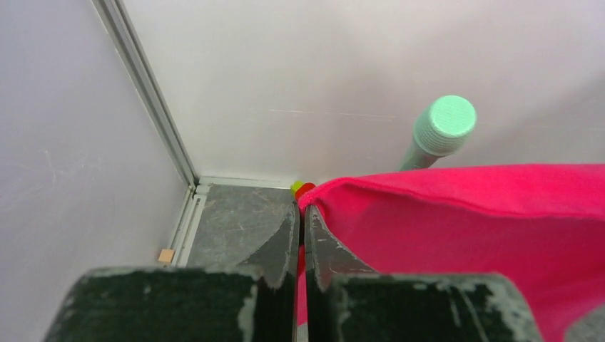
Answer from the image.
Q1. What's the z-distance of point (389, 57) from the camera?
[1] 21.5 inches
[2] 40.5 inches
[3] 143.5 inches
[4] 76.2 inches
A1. [1] 21.5 inches

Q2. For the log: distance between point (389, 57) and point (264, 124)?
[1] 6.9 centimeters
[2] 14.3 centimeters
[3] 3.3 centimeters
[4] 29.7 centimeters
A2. [4] 29.7 centimeters

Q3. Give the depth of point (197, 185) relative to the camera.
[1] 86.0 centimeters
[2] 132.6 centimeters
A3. [1] 86.0 centimeters

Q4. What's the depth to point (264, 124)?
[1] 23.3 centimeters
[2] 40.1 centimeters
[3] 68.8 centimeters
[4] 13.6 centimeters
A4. [3] 68.8 centimeters

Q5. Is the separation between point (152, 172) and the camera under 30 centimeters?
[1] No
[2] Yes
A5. [1] No

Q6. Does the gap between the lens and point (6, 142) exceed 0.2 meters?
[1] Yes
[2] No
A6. [1] Yes

